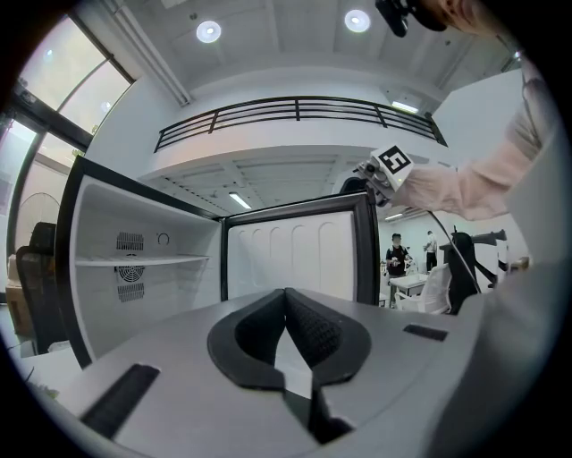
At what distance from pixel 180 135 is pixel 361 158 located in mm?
3626

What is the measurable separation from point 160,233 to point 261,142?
5.597ft

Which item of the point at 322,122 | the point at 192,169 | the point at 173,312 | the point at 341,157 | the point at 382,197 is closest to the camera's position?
the point at 382,197

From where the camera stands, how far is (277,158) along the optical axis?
2.272 m

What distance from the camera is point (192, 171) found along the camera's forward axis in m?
2.417

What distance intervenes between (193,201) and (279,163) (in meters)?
2.964

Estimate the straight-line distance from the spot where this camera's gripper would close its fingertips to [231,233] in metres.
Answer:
0.376

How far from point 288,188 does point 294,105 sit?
1921mm

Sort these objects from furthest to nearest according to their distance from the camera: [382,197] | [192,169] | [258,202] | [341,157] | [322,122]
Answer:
[258,202]
[192,169]
[341,157]
[322,122]
[382,197]

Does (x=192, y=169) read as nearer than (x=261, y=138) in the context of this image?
No

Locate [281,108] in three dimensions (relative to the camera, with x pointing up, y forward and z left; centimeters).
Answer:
(200.9, 191.7, 5.2)

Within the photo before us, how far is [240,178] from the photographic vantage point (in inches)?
106.19

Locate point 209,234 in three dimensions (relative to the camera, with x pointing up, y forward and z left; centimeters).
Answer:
(-3.7, 42.5, 25.5)

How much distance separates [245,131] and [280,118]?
25.62 inches

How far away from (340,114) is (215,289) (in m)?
2.800

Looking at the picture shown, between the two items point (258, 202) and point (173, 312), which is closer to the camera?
point (173, 312)

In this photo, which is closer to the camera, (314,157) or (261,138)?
(261,138)

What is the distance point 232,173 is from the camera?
2.423m

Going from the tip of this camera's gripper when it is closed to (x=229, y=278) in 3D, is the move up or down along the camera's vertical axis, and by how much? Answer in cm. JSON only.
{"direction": "down", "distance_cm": 13.2}

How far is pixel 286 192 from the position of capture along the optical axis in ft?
12.117

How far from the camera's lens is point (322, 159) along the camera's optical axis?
227.4 centimetres

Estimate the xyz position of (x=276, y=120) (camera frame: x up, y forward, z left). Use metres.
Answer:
(1.701, 1.883, 0.122)

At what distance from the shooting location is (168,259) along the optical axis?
0.278 meters

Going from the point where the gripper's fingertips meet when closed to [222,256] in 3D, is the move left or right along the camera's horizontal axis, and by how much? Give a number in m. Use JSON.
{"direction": "left", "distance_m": 0.214}

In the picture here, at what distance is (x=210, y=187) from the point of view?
3.176 m

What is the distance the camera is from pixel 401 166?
0.649ft

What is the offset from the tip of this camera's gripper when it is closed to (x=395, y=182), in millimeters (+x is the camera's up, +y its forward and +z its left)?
(131, 96, -203)
